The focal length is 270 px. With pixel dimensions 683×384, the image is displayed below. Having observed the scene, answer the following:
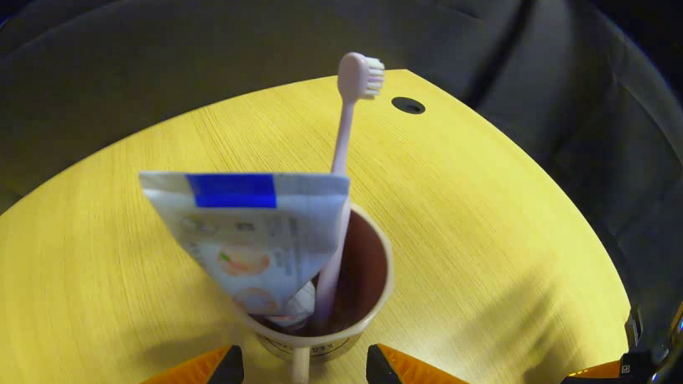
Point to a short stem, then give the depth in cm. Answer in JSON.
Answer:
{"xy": [300, 366], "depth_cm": 9.5}

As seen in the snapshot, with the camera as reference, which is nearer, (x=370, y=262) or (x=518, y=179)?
(x=370, y=262)

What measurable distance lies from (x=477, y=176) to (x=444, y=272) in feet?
0.569

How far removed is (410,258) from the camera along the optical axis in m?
0.232

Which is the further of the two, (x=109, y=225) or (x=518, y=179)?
(x=518, y=179)

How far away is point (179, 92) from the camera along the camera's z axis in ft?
0.898

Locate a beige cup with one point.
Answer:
(358, 307)

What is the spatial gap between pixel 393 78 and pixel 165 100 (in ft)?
1.271

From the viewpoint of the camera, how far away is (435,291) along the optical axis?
210 mm

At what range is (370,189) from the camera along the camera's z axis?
0.903 feet

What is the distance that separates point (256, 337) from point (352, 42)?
436 mm

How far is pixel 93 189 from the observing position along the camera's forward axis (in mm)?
221

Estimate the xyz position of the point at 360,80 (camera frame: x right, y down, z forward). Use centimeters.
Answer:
(0.9, -5.2, 10.3)

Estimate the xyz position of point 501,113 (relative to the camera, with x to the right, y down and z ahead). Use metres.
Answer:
(0.429, -0.254, 0.603)

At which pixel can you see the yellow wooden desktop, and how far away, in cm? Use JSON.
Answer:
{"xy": [492, 244], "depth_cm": 25.3}

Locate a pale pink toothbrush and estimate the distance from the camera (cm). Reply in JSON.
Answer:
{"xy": [343, 140], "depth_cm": 12.2}

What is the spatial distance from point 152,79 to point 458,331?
0.430m

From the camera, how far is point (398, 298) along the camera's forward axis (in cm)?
20.3

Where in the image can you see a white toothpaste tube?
[249, 236]

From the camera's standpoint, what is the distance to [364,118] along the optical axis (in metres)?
0.363

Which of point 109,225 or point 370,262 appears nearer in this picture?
point 370,262

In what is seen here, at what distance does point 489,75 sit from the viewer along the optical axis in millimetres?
551
